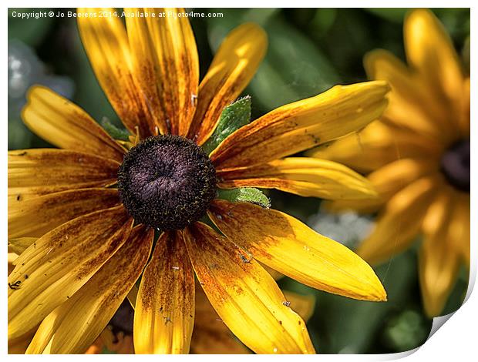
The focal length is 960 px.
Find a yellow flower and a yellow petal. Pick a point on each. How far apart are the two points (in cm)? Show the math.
Yellow flower: pixel (172, 197), depth ~ 19.1 cm
Yellow petal: pixel (303, 125), depth ~ 19.6 cm
Offset across the image ~ 3.0 cm
Depth offset = 19.6 - 19.1 = 0.5 cm
Distance = sqrt(offset across the image**2 + depth offset**2) = sqrt(3.0**2 + 0.5**2) = 3.0 cm
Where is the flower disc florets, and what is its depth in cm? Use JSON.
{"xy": [166, 182], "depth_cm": 19.1}
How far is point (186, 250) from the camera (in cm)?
19.5
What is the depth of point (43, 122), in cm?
19.7
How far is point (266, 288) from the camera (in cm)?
19.5
